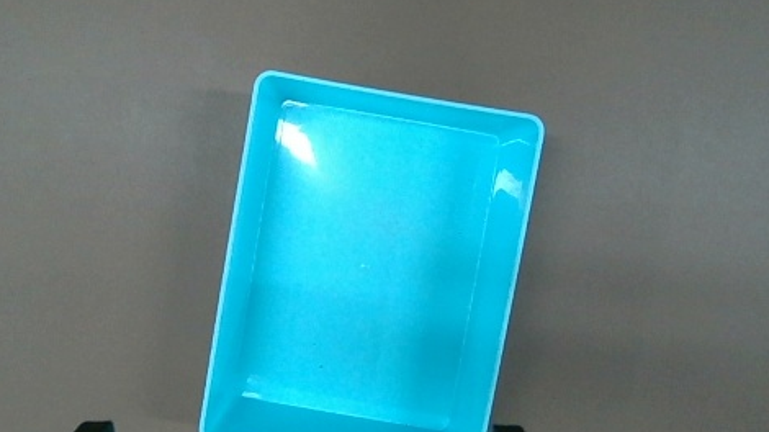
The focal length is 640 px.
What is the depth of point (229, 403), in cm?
60.7
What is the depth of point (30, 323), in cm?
63.3
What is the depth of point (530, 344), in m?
0.64
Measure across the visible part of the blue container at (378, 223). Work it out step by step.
Actual size ≈ 24.7 cm
Opposite edges: (227, 256), (510, 303)
Size in the image = √((510 − 227)² + (303 − 256)²) = 287 px
